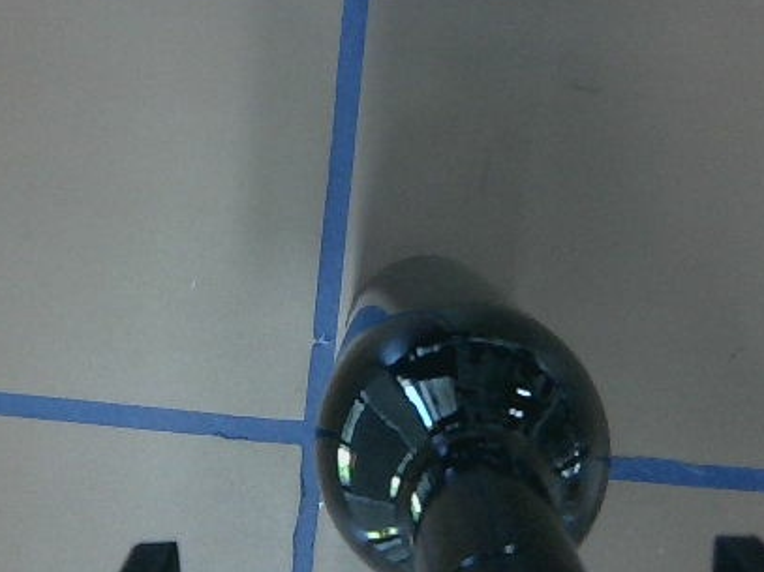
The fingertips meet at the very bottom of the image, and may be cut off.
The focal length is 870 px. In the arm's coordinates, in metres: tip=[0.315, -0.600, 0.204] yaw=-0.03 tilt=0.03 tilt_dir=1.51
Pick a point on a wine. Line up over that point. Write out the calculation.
Wine: pixel (453, 424)
Going straight down, the gripper lands at: (440, 560)
Offset right in the image ≈ 0.006 m
Offset up in the image ≈ 0.016 m
Image right, in the arm's axes = (cos(yaw), sin(yaw)) = (cos(-0.03), sin(-0.03)) = (1.000, -0.030)
Image up, in the arm's axes = (-sin(yaw), cos(yaw)) = (0.030, 1.000)
Move = offset right * image right + offset up * image up = 0.006 * (1.000, -0.030) + 0.016 * (0.030, 1.000) = (0.006, 0.016) m
Goal = tip + move = (0.315, -0.600) + (0.006, 0.016) = (0.321, -0.584) m
Length of the move = sqrt(0.006^2 + 0.016^2) = 0.017 m
Already lined up (within 0.02 m)? 0.017 < 0.02, so yes
